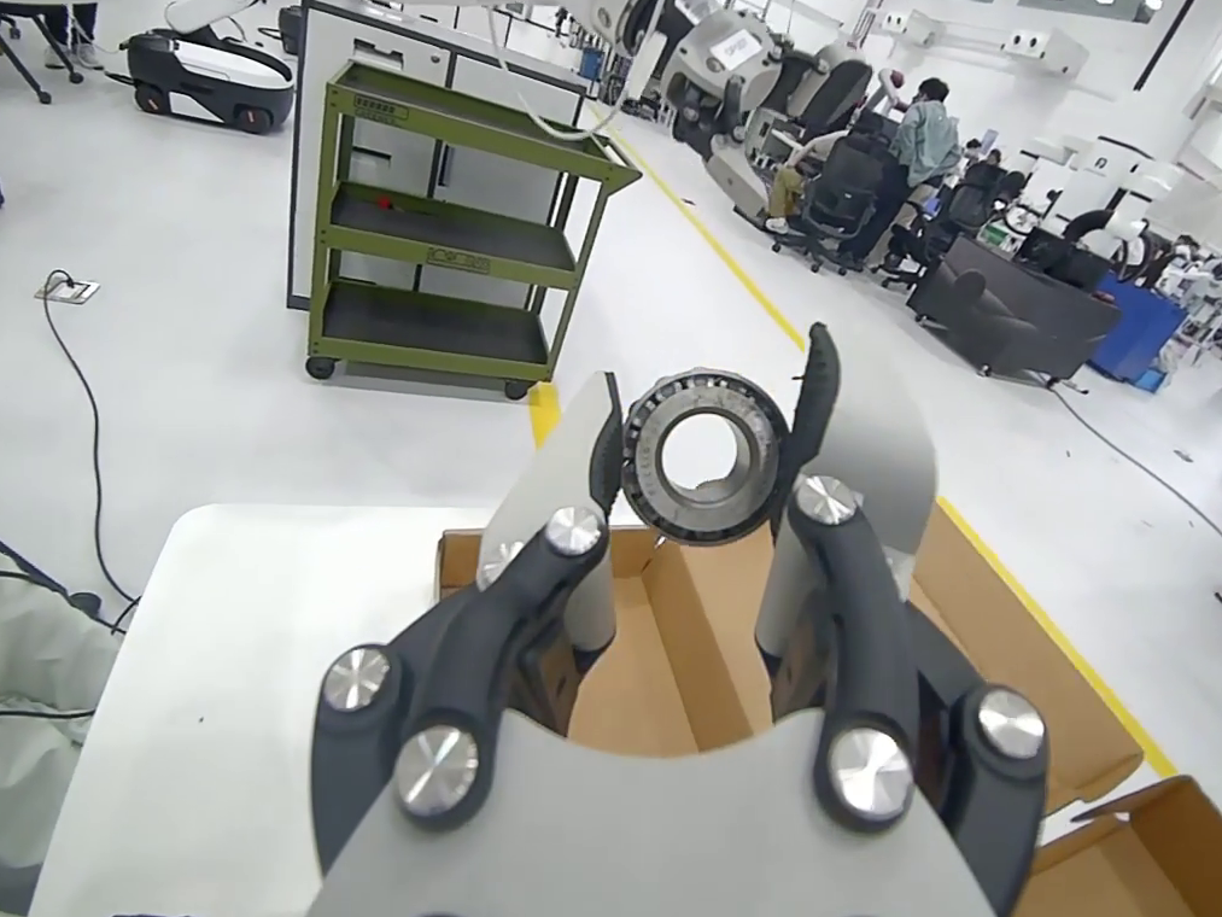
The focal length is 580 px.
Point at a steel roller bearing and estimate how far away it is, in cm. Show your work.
Pixel: (728, 507)
Edges: (689, 543), (715, 371)
Size in pixels = √((715 - 689)² + (543 - 371)²) = 174 px
Physical size ≈ 3.6 cm
Distance = focal length × physical size / size in pixels = 580 × 3.6 / 174 = 12.0 cm
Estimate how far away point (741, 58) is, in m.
0.349
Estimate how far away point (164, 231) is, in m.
1.814
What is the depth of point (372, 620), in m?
0.473
